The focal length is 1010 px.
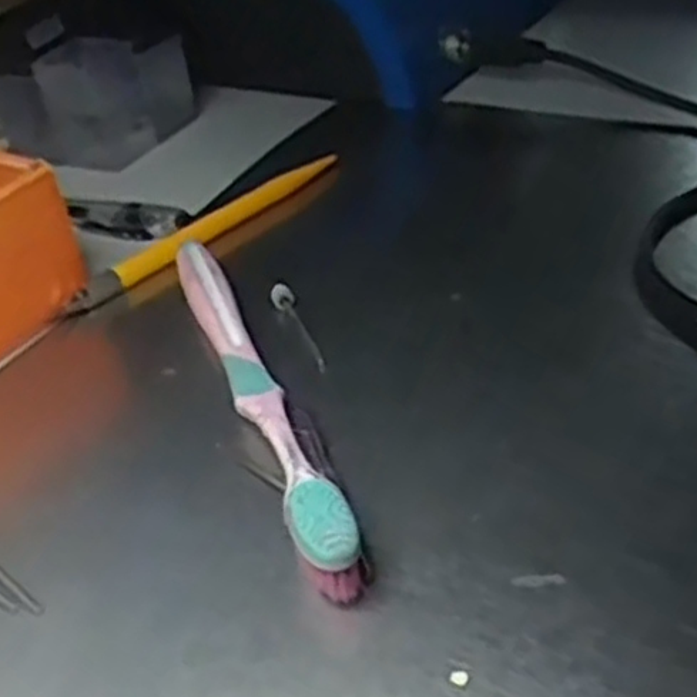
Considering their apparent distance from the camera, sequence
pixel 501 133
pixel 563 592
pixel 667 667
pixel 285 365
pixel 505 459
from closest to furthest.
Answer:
pixel 667 667 → pixel 563 592 → pixel 505 459 → pixel 285 365 → pixel 501 133

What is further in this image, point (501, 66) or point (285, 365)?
point (501, 66)

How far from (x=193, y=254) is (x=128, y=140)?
0.14 metres

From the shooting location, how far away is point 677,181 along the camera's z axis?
405 millimetres

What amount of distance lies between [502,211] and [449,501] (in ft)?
0.76

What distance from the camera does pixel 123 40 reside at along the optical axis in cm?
47.3

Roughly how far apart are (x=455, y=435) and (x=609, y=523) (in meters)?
0.05

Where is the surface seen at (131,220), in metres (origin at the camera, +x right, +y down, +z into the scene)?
(-0.087, -0.051, 0.412)

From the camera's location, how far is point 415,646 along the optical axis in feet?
0.72

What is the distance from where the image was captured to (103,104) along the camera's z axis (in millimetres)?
467

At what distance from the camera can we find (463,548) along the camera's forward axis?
24.2 cm

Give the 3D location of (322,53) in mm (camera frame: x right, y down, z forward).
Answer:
(-12, -141, 488)

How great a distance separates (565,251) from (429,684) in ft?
0.88

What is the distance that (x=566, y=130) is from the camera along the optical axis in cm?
44.7

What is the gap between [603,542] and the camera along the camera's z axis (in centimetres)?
23.8

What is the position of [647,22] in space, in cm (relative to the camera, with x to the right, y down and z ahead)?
(16.9, -18.4, 56.8)

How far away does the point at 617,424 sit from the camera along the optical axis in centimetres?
26.9

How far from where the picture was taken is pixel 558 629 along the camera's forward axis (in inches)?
8.65

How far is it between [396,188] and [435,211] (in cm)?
2.3

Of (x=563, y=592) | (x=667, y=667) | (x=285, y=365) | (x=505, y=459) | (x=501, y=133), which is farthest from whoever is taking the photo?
(x=501, y=133)

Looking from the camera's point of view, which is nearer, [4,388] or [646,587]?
[646,587]

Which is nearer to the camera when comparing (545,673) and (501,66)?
(545,673)

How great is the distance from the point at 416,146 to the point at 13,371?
21.6cm
